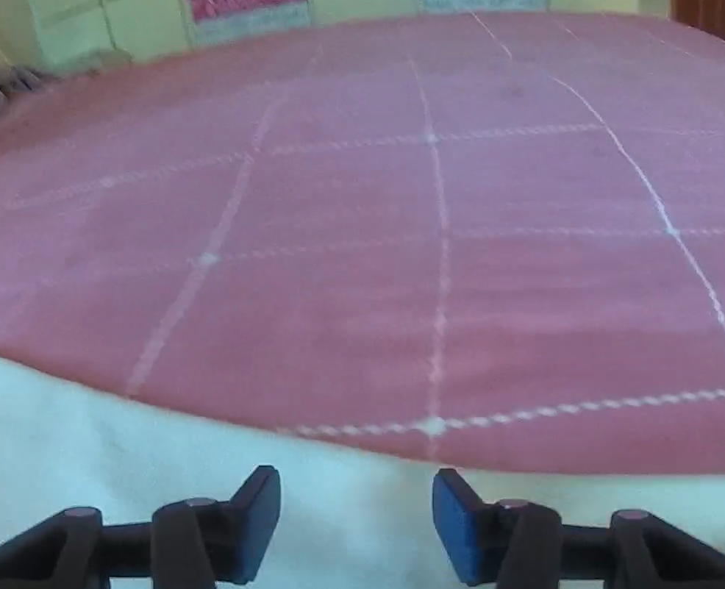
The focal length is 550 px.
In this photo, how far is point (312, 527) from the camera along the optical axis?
0.581 feet

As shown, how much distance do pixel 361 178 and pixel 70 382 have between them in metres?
0.252

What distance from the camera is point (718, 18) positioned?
6.045ft

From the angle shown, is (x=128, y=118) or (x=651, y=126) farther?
(x=128, y=118)

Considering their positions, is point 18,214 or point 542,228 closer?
point 542,228

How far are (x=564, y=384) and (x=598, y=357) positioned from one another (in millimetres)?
25

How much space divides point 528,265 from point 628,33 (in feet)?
2.560

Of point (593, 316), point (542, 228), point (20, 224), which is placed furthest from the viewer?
point (20, 224)

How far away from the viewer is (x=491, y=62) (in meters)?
0.643

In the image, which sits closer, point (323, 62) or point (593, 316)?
point (593, 316)

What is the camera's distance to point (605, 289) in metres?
0.272

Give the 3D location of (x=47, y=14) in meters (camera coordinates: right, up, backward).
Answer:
(-1.130, 1.056, -1.569)

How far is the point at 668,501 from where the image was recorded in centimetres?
16.0

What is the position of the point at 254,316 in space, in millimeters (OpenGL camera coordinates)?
(-59, -12, -298)

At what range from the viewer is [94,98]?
0.947m

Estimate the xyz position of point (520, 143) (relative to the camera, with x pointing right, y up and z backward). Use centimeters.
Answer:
(12.9, 12.7, -42.9)

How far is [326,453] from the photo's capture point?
0.204 meters

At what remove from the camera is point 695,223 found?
0.314 m

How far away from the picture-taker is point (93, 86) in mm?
1108

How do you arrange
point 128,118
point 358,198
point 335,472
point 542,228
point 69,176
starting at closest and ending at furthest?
point 335,472 < point 542,228 < point 358,198 < point 69,176 < point 128,118

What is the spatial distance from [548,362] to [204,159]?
0.375 m

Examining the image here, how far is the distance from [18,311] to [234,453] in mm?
257

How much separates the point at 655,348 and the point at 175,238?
32.2 centimetres
